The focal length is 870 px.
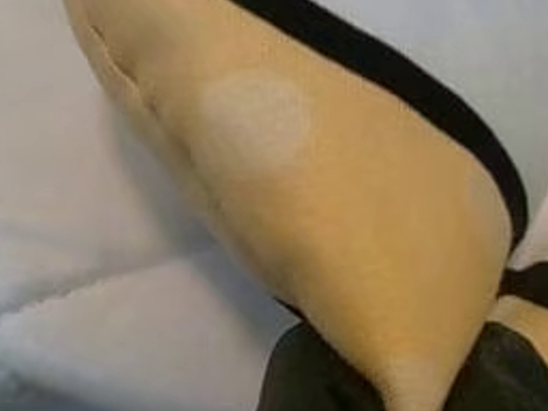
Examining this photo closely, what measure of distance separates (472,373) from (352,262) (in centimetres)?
1.4

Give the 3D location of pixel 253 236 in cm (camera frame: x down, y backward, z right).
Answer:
(0.3, -8.5, -0.2)

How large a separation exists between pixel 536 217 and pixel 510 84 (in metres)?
0.02

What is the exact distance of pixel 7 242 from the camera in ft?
0.38

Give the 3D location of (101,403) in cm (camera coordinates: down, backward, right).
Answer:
(2.6, -11.4, -2.3)

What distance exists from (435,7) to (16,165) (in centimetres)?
6.2

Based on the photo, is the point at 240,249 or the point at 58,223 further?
the point at 58,223

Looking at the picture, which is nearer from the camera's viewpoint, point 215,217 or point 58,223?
point 215,217

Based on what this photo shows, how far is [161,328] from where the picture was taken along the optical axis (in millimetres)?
113

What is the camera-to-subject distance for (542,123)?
106 mm

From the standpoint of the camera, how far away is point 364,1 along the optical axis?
0.303ft

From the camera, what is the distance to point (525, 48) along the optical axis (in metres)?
0.10

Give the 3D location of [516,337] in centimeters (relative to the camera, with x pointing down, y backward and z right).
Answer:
(1.3, -8.4, 2.4)

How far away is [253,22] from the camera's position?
9.0 centimetres

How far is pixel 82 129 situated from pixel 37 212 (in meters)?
0.01

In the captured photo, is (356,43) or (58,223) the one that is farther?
(58,223)

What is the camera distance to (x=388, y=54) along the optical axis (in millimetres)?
91

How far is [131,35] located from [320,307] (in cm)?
3.8

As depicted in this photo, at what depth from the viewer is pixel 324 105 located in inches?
3.35

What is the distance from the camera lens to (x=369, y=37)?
0.298ft
